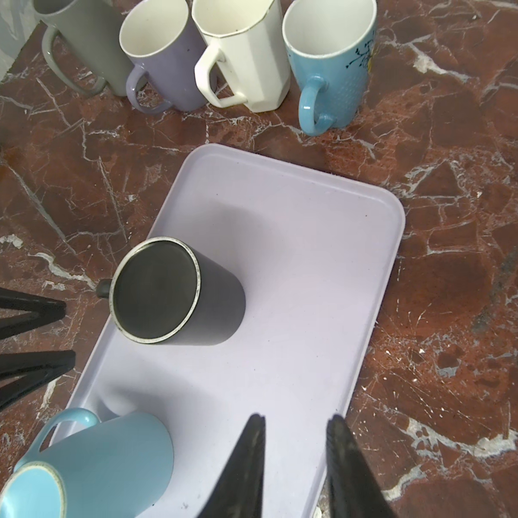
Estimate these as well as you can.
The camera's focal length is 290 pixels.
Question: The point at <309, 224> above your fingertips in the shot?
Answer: Yes.

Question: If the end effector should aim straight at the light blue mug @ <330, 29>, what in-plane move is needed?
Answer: That's 4cm right and 15cm up.

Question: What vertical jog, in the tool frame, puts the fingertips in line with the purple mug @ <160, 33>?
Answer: Go 16cm up.

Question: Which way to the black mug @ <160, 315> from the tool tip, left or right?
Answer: Left, judging by the image.

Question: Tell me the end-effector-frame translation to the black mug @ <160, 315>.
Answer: It's 10cm left, 5cm down and 12cm forward in the gripper's frame.

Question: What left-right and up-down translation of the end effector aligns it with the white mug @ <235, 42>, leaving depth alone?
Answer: 5cm left and 14cm up should do it.

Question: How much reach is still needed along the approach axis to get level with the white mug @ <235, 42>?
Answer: Something like 26cm.

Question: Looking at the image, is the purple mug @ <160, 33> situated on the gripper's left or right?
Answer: It's left for the purple mug @ <160, 33>.

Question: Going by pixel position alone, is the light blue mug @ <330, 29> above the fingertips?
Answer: Yes.

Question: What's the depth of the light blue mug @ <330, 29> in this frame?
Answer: Estimated at 29cm.

